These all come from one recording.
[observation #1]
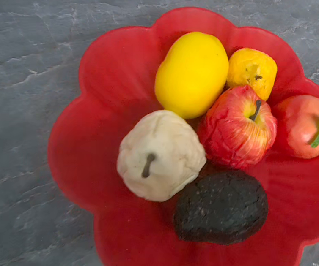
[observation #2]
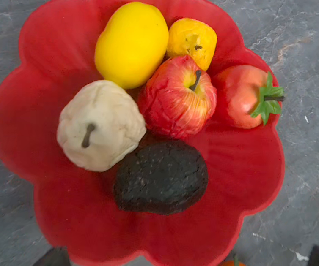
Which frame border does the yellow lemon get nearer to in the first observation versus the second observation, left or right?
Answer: Right.
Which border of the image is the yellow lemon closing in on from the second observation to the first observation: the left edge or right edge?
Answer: Right edge.
